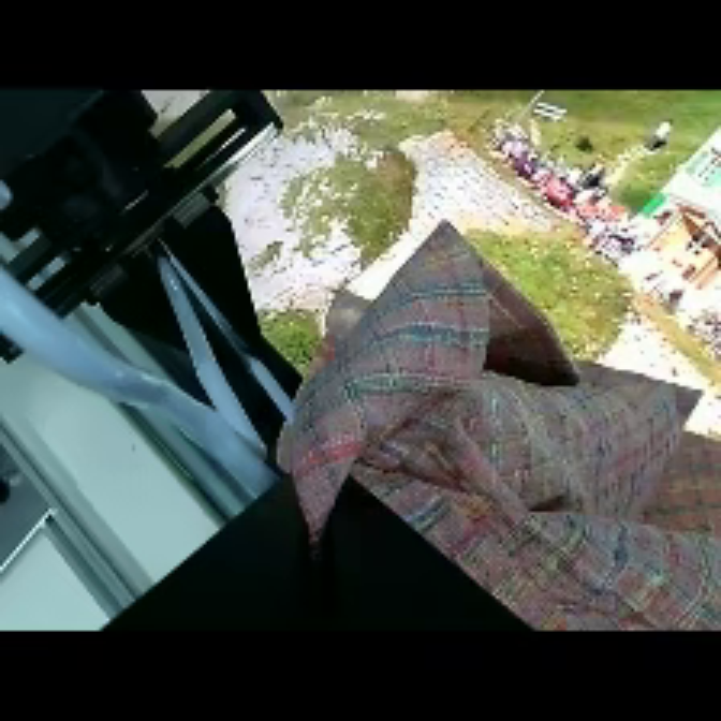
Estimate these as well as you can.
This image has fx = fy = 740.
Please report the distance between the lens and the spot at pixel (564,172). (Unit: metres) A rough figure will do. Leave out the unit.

0.46

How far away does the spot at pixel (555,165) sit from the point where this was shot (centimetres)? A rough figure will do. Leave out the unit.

46

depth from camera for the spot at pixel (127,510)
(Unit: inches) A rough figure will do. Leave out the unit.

21

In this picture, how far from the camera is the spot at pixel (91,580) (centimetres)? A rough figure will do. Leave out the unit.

55

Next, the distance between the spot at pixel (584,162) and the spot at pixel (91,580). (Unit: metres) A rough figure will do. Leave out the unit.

0.45

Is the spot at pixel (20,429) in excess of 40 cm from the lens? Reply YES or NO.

YES

